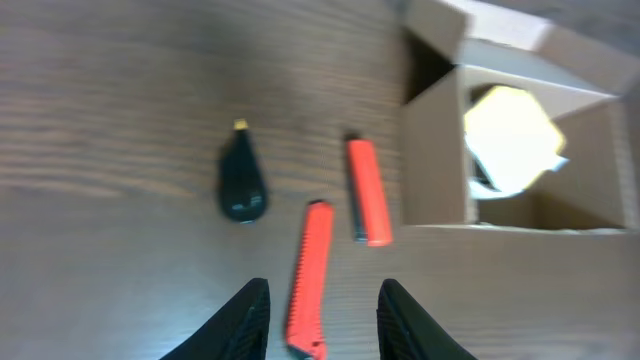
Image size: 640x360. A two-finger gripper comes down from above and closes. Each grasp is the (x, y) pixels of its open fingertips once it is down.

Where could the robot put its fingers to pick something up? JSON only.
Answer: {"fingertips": [[208, 170], [275, 173]]}

